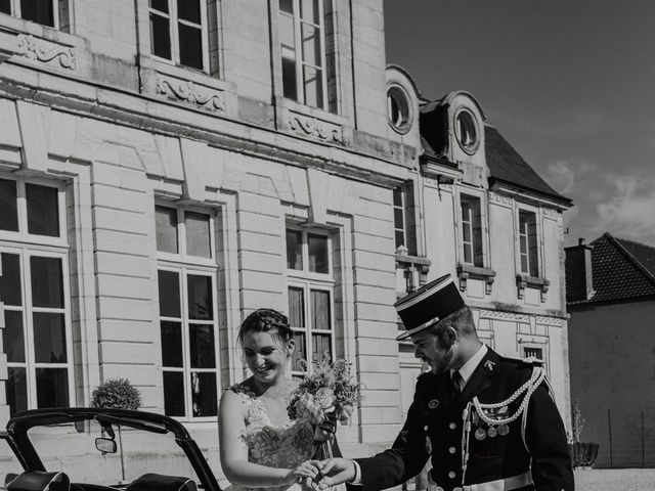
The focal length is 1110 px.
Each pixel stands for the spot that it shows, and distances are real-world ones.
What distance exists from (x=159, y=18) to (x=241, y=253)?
10.2 feet

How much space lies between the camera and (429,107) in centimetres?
2425

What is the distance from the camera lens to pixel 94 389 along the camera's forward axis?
12.1 m

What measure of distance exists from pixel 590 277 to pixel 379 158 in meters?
17.7

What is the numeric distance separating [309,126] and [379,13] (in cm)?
283

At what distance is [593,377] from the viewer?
3222 cm

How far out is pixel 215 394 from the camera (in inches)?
549

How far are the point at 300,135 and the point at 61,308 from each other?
4.65m

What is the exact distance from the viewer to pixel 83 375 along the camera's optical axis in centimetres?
1209

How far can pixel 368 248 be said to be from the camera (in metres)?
16.5

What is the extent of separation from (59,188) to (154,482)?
817 centimetres

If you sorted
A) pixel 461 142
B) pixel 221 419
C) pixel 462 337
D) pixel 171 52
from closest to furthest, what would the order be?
pixel 462 337 → pixel 221 419 → pixel 171 52 → pixel 461 142

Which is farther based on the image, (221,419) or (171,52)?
(171,52)

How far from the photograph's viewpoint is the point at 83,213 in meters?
12.3

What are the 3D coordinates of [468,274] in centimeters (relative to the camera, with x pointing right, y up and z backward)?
(297, -62, -2342)

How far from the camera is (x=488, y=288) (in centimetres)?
2416

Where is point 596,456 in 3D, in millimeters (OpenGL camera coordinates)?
(6834, -5376, -28219)

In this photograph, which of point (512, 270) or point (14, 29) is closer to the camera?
point (14, 29)

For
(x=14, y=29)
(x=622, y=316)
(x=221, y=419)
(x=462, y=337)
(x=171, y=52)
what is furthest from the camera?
(x=622, y=316)

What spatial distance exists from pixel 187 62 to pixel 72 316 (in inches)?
150

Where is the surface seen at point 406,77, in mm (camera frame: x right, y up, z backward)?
(1628, 3455, -22766)

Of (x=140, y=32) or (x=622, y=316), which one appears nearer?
(x=140, y=32)

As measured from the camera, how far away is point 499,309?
24.5 meters
